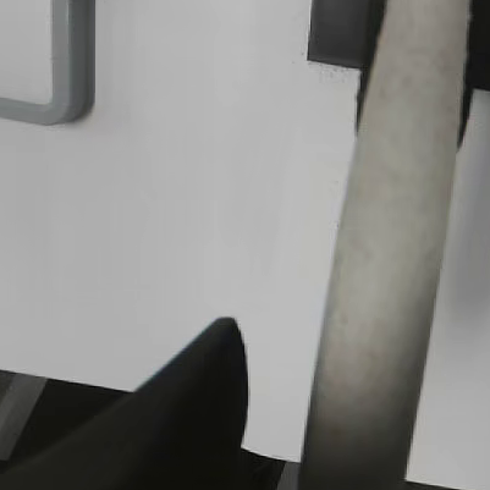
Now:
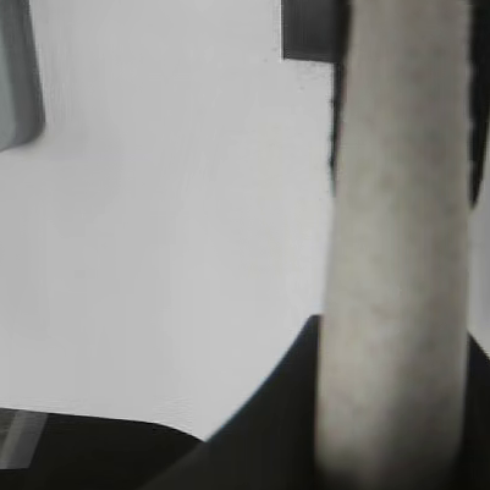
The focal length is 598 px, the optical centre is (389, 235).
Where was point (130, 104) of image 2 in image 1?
[171, 93]
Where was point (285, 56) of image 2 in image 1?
[310, 60]
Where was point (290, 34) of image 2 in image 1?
[316, 42]
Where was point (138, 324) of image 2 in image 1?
[153, 296]
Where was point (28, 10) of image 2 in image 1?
[93, 4]
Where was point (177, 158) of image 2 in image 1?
[207, 143]
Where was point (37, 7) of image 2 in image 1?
[100, 3]
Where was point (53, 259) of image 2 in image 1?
[83, 229]
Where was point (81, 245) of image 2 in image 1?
[110, 217]
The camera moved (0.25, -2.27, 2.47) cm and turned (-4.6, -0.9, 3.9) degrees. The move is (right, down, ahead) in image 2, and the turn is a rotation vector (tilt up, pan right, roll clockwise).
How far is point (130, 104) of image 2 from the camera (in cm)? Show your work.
In image 1: (171, 93)
Lens distortion: small
With the camera's turn undone = (171, 93) rotated by (4.6, 0.9, -3.9) degrees = (166, 57)
Shift in y = 57 - 104 = -47 px
Pixels from centre = 57 - 235 = -178 px
Depth = (focal length * move down - pixels from centre * move ahead) / shift = (598 * (-2.27) - (-178) * 2.47) / (-47) = (-1357.46 - (-439.66)) / (-47) = -917.8 / (-47) = 19.5 cm
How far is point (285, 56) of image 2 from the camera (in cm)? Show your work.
In image 1: (310, 60)
Lens distortion: small
With the camera's turn undone = (310, 60) rotated by (4.6, 0.9, -3.9) degrees = (304, 13)
Shift in y = 13 - 56 = -43 px
Pixels from centre = 13 - 235 = -222 px
Depth = (focal length * move down - pixels from centre * move ahead) / shift = (598 * (-2.27) - (-222) * 2.47) / (-43) = (-1357.46 - (-548.34)) / (-43) = -809.12 / (-43) = 18.8 cm
